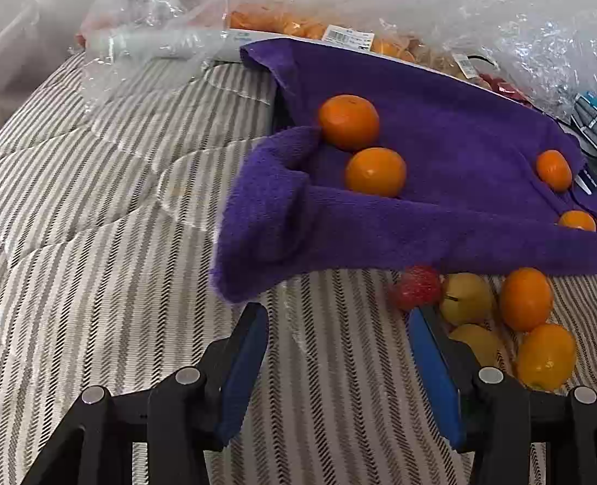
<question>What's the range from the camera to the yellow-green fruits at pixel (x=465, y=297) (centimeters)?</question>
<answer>13.9</answer>
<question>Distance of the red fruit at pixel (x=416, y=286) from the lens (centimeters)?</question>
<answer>14.3</answer>
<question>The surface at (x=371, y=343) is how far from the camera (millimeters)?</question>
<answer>140</answer>
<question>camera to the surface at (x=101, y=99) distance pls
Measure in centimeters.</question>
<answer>19.4</answer>
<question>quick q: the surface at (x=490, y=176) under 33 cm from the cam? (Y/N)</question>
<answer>Y</answer>
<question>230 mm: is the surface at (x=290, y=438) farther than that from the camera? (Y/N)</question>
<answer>N</answer>
